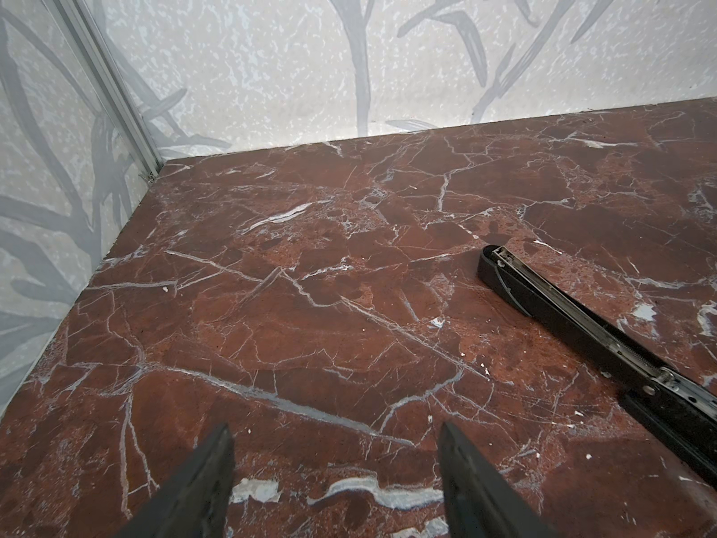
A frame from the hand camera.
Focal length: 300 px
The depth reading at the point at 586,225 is 35 centimetres.
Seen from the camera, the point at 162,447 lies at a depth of 21 centimetres.
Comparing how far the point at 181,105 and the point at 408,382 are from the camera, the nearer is the point at 408,382.
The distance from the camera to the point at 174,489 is 6 centimetres.
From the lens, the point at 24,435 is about 22 centimetres away.
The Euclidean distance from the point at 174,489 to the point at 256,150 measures 52 centimetres.
